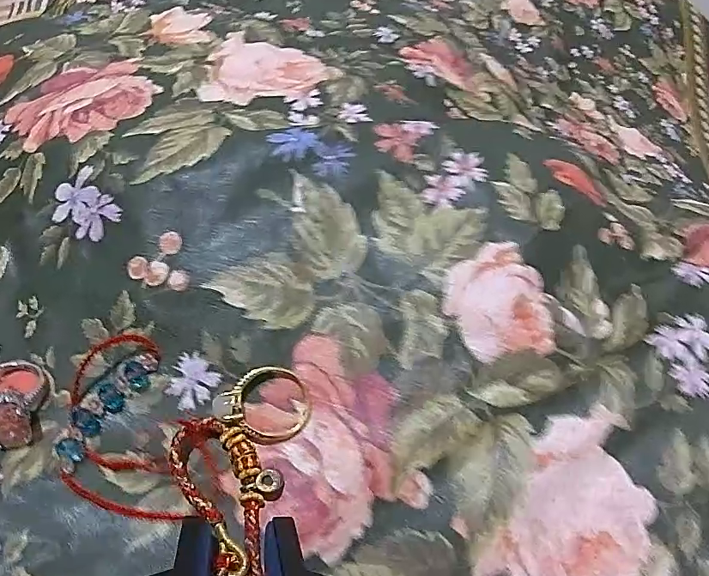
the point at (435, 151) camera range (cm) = 17.0
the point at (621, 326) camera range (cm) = 14.6
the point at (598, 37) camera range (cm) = 50.3
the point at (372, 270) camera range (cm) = 15.3
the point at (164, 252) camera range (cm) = 14.9
